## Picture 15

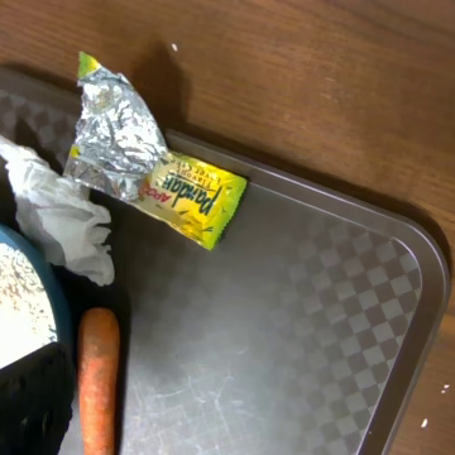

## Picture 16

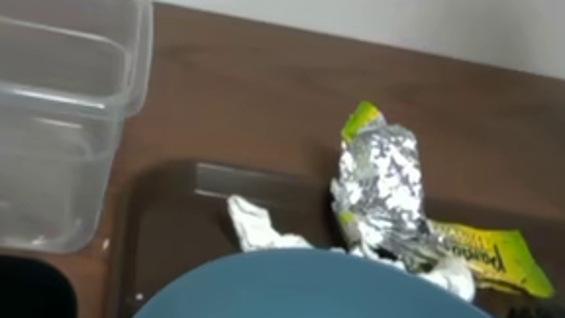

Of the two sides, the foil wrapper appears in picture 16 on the right.
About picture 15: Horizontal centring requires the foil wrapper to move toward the right.
